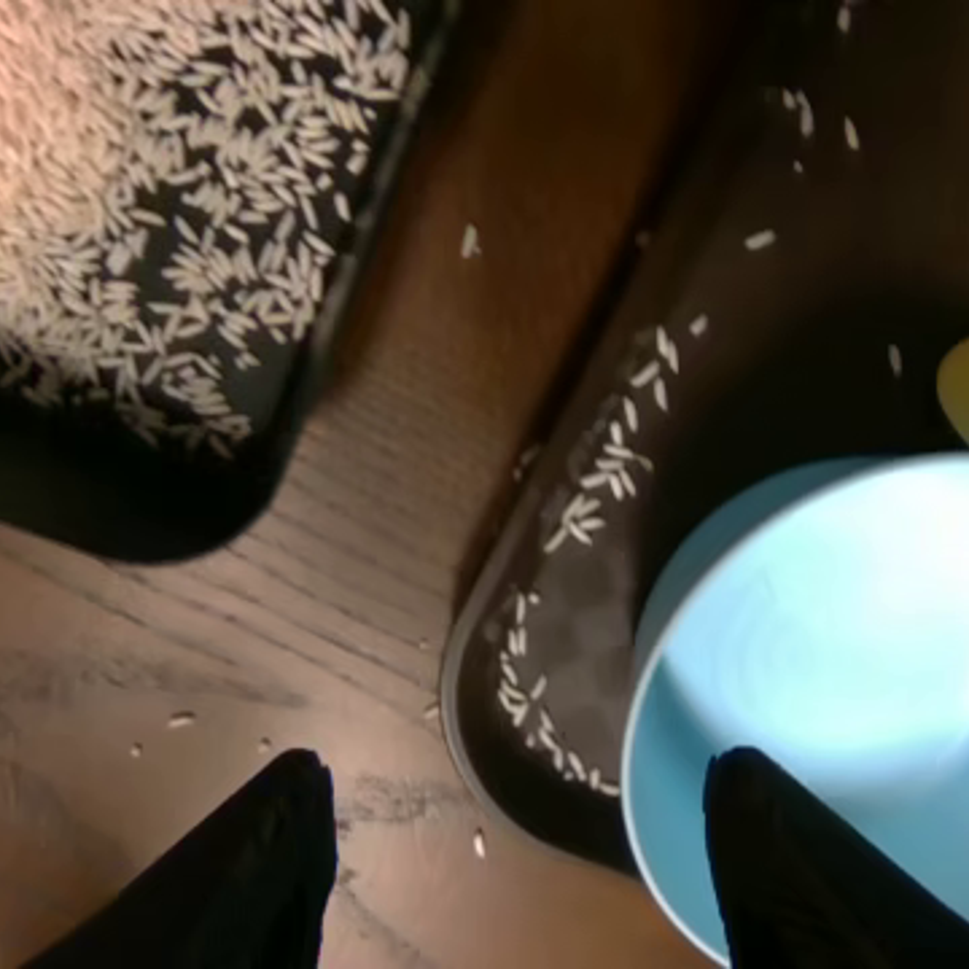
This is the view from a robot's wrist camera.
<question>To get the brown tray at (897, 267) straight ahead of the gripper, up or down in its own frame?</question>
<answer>Up</answer>
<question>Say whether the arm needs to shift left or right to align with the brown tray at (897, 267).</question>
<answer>Right</answer>
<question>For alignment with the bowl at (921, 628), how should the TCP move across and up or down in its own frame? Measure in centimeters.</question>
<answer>10.0 cm to the right; 5.2 cm down</answer>
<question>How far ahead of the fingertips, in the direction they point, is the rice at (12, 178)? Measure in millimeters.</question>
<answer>~109 mm</answer>
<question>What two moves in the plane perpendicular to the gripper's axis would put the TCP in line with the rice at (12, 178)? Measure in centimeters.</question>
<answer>9.8 cm to the left; 5.1 cm up</answer>
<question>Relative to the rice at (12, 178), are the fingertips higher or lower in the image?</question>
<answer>Lower</answer>
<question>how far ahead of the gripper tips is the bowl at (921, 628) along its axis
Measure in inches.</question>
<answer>~4.1 in</answer>
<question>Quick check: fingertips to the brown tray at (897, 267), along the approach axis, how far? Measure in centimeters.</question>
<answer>~12.0 cm</answer>
